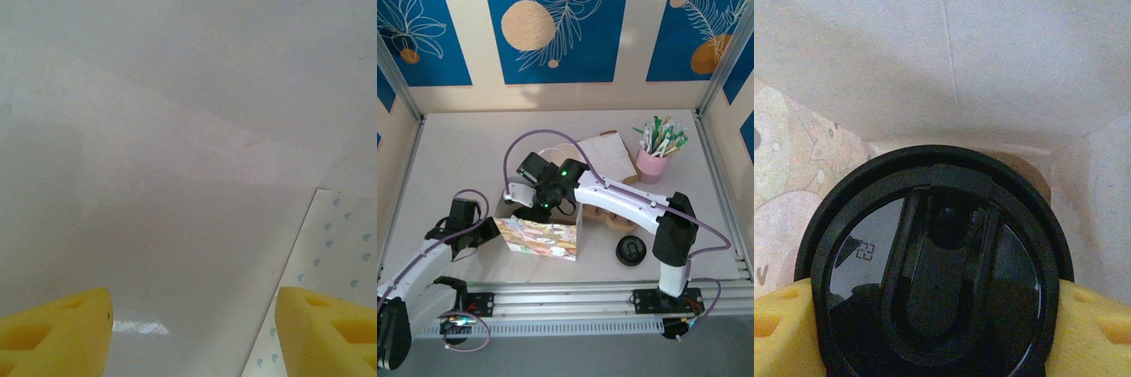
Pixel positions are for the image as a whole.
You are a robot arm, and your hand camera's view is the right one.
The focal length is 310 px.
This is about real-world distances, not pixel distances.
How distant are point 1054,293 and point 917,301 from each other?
36 mm

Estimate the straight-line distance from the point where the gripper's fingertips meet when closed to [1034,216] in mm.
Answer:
39

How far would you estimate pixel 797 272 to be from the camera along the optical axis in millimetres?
89

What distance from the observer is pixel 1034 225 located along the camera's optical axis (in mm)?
87

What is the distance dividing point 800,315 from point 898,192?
0.125 feet

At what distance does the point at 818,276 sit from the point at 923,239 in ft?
0.097

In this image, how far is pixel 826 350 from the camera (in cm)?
5.7

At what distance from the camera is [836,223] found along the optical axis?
8.5 centimetres

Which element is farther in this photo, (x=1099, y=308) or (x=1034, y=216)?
(x=1034, y=216)

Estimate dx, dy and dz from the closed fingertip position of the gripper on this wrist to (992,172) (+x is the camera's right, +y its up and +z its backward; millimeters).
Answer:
(16, 39, -1)

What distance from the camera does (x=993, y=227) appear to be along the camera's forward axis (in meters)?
0.084

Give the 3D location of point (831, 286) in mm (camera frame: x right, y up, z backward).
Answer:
(-30, -26, -82)

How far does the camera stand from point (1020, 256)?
0.086 m

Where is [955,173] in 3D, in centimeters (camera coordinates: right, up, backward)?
(0.3, 0.4, -8.4)

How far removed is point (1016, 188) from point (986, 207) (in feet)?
0.052

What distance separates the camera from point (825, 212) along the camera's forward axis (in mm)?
91

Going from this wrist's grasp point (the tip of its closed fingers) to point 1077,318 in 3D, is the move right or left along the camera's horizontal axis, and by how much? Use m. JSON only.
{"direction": "right", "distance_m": 0.031}

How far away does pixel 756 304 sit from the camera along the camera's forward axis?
71 mm

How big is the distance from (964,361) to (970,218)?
0.036m

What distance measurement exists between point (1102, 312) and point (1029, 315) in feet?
0.054

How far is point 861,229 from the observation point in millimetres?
86

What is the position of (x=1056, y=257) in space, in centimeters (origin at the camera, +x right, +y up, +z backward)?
(3.4, -2.1, -9.3)
